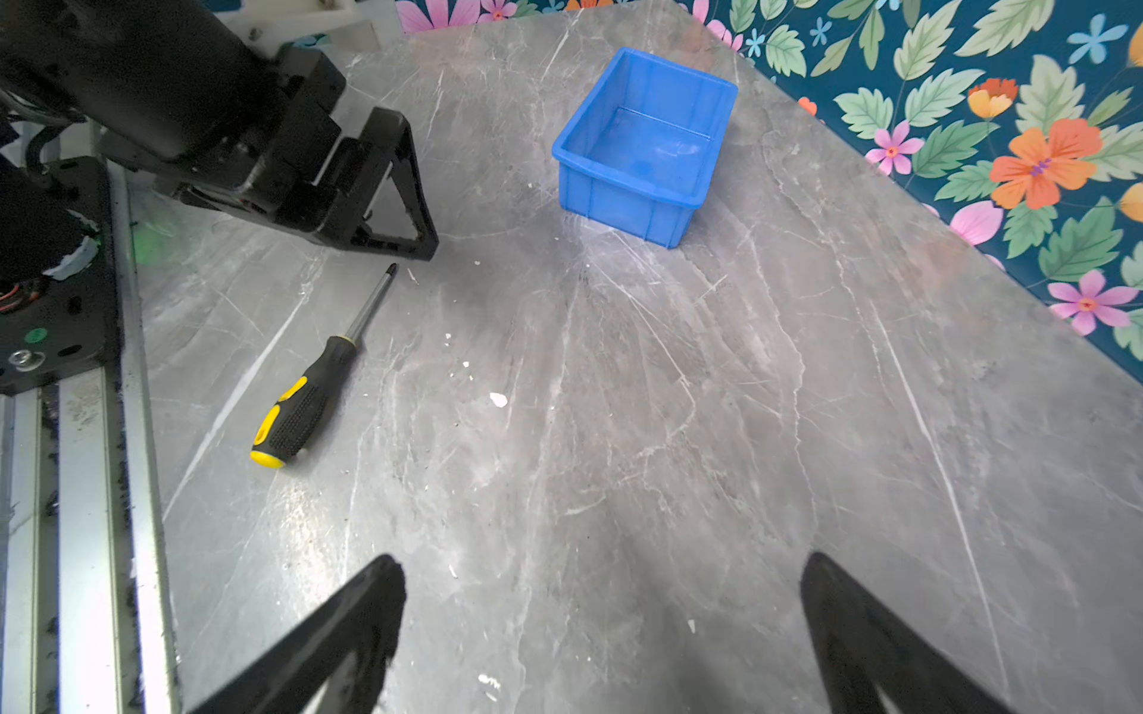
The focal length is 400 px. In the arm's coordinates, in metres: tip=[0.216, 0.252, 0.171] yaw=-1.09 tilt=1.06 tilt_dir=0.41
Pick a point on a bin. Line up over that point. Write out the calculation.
Bin: at (643, 141)
Spot straight below the gripper: (552, 605)
Gap right in the image ≈ 0.081 m
Gap up in the image ≈ 0.418 m
Image right, in the arm's axes = (cos(yaw), sin(yaw)) = (cos(-1.09), sin(-1.09)) = (0.462, -0.887)
Image up, in the arm's axes = (-sin(yaw), cos(yaw)) = (0.887, 0.462)
Move = gap right × image right + gap up × image up = 0.081 × (0.462, -0.887) + 0.418 × (0.887, 0.462) = (0.408, 0.121) m
Goal = tip + move = (0.216, 0.252) + (0.408, 0.121) = (0.624, 0.373) m
Distance to move = √(0.408² + 0.121²) = 0.426 m
Already lined up (within 0.02 m)? 0.426 ≥ 0.02, so no
